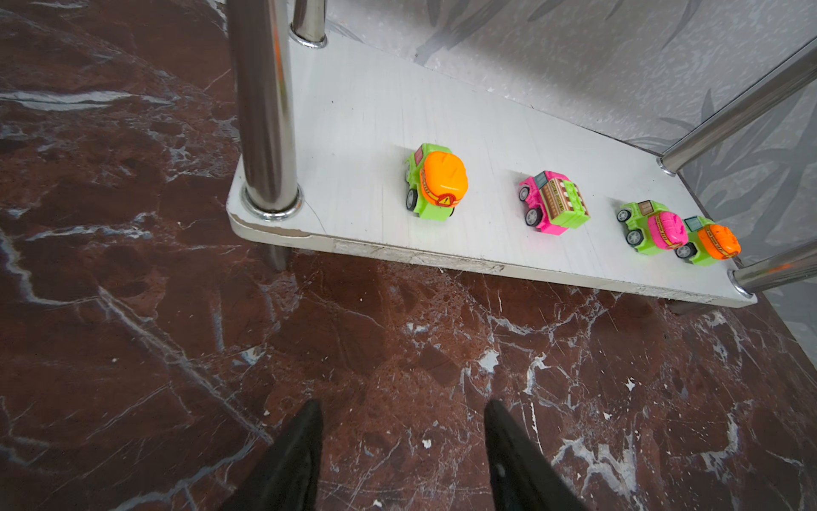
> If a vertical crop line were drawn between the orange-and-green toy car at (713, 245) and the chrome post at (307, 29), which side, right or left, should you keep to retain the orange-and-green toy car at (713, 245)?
Right
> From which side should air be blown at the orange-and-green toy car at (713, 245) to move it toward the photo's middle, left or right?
Right
